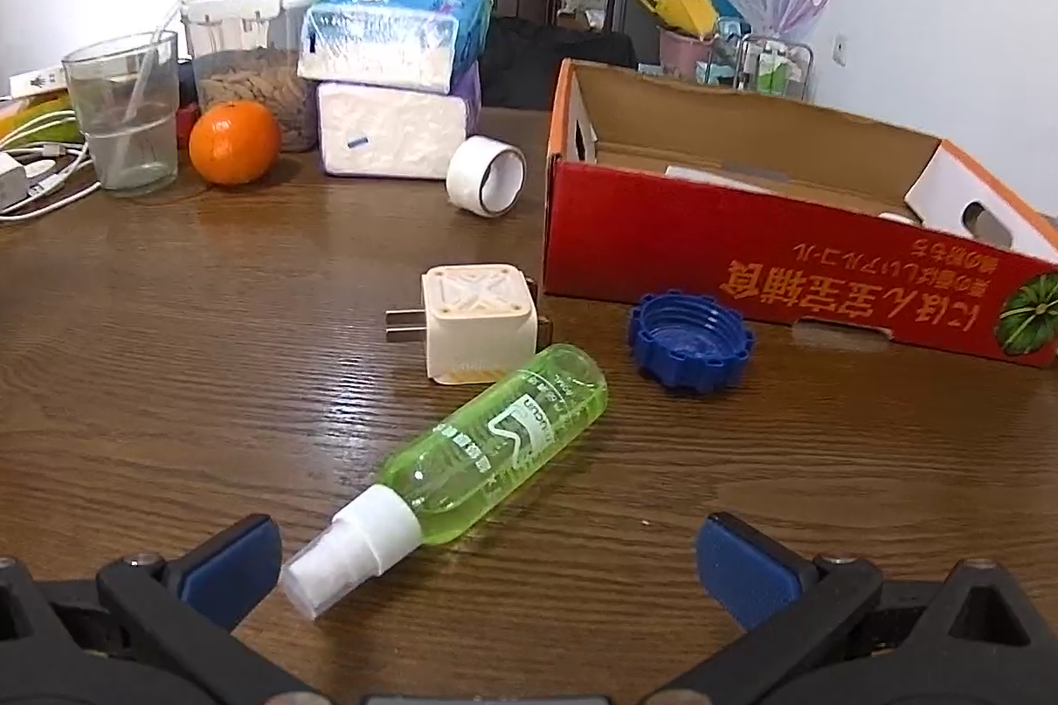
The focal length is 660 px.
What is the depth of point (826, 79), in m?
1.641
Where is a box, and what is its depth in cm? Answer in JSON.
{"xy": [788, 210], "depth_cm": 26.5}
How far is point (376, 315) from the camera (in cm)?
29.6
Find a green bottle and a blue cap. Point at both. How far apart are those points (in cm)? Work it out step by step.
Green bottle: at (467, 463), depth ≈ 18.9 cm
Blue cap: at (686, 341), depth ≈ 27.1 cm
Gap across the image ≈ 9.8 cm
Depth gap = 27.1 - 18.9 = 8.2 cm
Straight-line distance = sqrt(gap across the image^2 + depth gap^2) = sqrt(9.8^2 + 8.2^2) = 12.8 cm
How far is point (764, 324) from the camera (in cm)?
30.5
